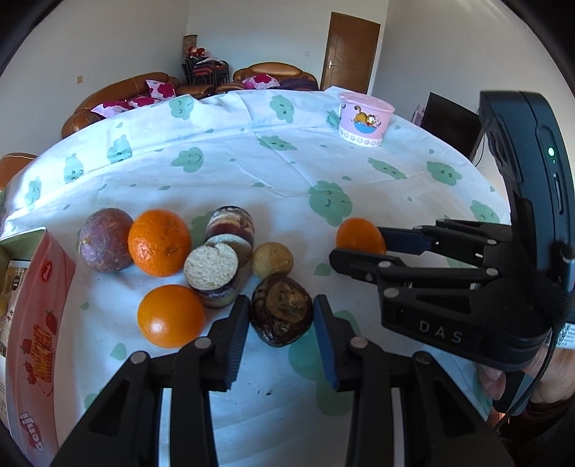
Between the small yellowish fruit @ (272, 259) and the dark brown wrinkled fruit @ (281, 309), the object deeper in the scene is the small yellowish fruit.
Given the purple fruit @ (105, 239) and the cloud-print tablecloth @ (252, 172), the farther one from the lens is the cloud-print tablecloth.
